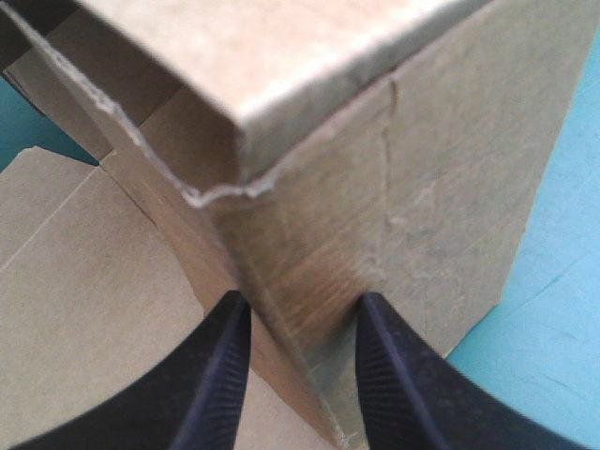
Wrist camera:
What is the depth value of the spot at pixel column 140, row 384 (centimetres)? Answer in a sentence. The range from the camera to the spot at pixel column 140, row 384 is 7.6 cm.
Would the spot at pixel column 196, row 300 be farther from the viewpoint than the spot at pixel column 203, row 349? Yes.
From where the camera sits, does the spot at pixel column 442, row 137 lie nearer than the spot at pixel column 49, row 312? Yes.
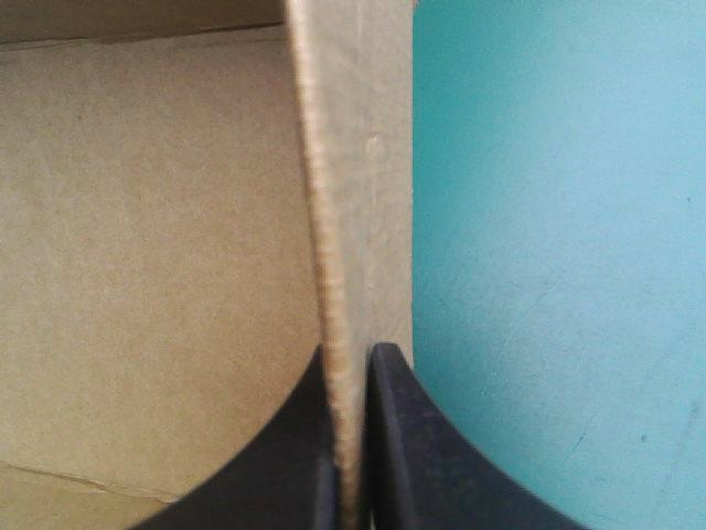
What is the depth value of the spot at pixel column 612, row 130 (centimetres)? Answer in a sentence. The range from the camera to the spot at pixel column 612, row 130 is 43.5 cm.
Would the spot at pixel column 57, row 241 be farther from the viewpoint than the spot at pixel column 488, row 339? No.
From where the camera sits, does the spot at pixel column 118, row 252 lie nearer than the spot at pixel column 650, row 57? Yes.
